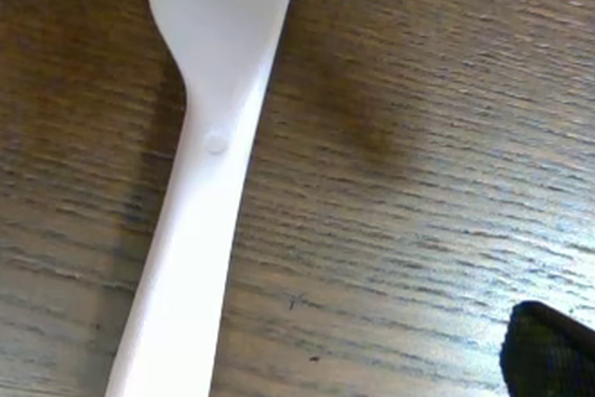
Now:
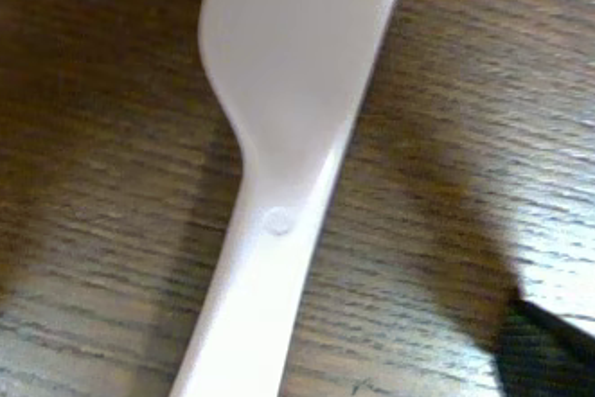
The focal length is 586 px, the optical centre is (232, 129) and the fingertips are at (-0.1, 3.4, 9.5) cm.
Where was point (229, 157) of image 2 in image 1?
[177, 95]
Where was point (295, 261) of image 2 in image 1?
[232, 186]
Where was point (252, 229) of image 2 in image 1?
[195, 159]
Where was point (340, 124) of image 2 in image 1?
[263, 61]
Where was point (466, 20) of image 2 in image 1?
out of view
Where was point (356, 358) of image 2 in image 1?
[291, 275]
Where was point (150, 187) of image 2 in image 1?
[111, 122]
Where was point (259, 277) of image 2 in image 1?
[202, 204]
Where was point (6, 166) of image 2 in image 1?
out of view
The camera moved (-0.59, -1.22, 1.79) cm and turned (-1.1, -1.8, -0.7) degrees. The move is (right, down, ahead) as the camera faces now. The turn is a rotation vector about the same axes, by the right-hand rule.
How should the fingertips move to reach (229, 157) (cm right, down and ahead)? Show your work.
In image 1: (177, 95)
Lens distortion: small
With the camera's turn undone = (177, 95) rotated by (1.1, 1.8, 0.7) degrees = (196, 83)
Disparity in y = 83 - 157 = -74 px
Pixels from centre = 83 - 129 = -46 px
Depth = (focal length · move down - pixels from centre · move ahead) / disparity = (586 · (-1.22) - (-46) · 1.79) / (-74) = (-714.92 - (-82.34)) / (-74) = -632.58 / (-74) = 8.5 cm
Right of the camera = (x - centre x) · depth / focal length = (229 - 232) · 8.5 / 586 = 0.0 cm
Down from the camera = (y - centre y) · depth / focal length = (157 - 129) · 8.5 / 586 = 0.4 cm
Offset = (right, down, depth) - fingertips = (0.0, 0.4, 8.5) - (-0.1, 3.4, 9.5) = (0.1, -3.0, -1.0) cm
If I closed now, would that point be between the fingertips? no
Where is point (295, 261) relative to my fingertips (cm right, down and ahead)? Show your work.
In image 1: (232, 186)
Lens distortion: small
With the camera's turn undone = (232, 186) rotated by (1.1, 1.8, 0.7) degrees = (250, 175)
Disparity in y = 175 - 261 = -86 px
Pixels from centre = 175 - 129 = 46 px
Depth = (focal length · move down - pixels from centre · move ahead) / disparity = (586 · (-1.22) - 46 · 1.79) / (-86) = (-714.92 - 82.34) / (-86) = -797.26 / (-86) = 9.3 cm
Right of the camera = (x - centre x) · depth / focal length = (295 - 232) · 9.3 / 586 = 1.0 cm
Down from the camera = (y - centre y) · depth / focal length = (261 - 129) · 9.3 / 586 = 2.1 cm
Offset = (right, down, depth) - fingertips = (1.0, 2.1, 9.3) - (-0.1, 3.4, 9.5) = (1.1, -1.3, -0.2) cm
If I closed now, would that point be between the fingertips? maybe
